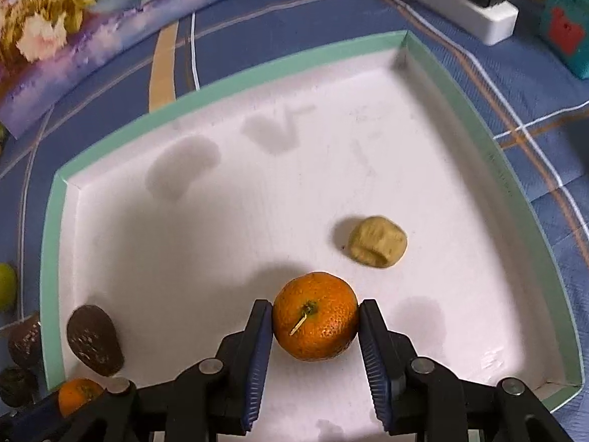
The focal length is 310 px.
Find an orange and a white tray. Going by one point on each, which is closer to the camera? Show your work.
Orange: at (314, 315), depth ≈ 11.1 cm
White tray: at (189, 216), depth ≈ 17.7 cm
Compare the depths: 11.1 < 17.7
Answer: orange
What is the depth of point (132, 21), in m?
0.257
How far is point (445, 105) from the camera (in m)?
0.161
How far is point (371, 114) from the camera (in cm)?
18.0
